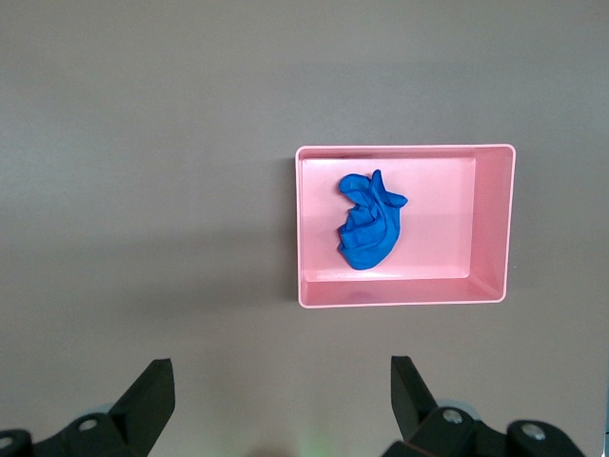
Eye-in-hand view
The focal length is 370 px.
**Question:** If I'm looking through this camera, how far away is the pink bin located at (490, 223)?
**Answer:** The depth is 589 millimeters.

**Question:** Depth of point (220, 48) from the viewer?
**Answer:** Approximately 588 millimeters.

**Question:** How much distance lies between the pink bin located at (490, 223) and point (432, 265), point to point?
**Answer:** 122 millimeters or so.

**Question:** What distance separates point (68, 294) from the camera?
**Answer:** Roughly 646 millimeters from the viewpoint.

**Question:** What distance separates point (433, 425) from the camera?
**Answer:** That's 102 millimeters.

